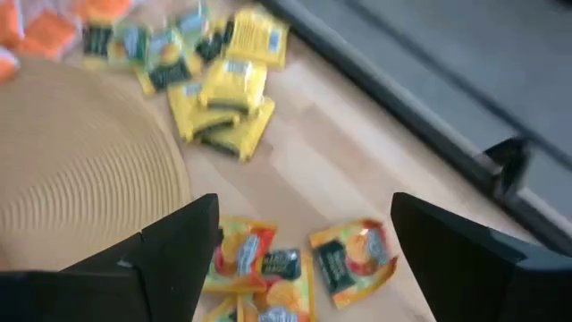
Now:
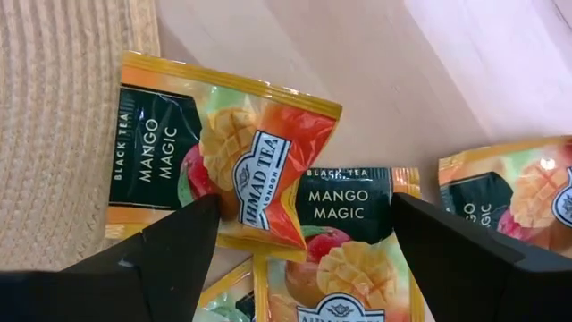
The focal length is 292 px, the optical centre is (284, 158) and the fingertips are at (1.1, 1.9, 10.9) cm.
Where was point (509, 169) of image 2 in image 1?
[342, 236]
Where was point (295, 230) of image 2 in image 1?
[260, 276]
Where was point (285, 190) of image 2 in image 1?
[257, 259]
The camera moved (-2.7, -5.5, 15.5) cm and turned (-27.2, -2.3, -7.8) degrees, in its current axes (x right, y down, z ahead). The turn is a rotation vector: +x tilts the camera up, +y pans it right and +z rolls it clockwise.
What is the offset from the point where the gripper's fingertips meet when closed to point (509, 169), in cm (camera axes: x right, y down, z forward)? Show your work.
Same point in image 1: (342, 236)
Lens distortion: small
Corrected for the turn = (342, 236) rotated by (27.2, 2.3, 7.8) degrees = (352, 103)
Shift in x = 352 - 509 = -157 px
Pixels from centre = 352 - 284 = 68 px
Depth = (focal length * move right - pixels from centre * move ahead) / shift = (292 * (-2.7) - 68 * 15.5) / (-157) = (-788.4 - 1054) / (-157) = -1842.4 / (-157) = 11.7 cm
Right of the camera: about 9.2 cm
Down from the camera: about 0.4 cm
Offset = (right, down, depth) - fingertips = (9.2, 0.4, 11.7) - (1.1, 1.9, 10.9) = (8.1, -1.5, 0.8) cm
Between the fingers? no
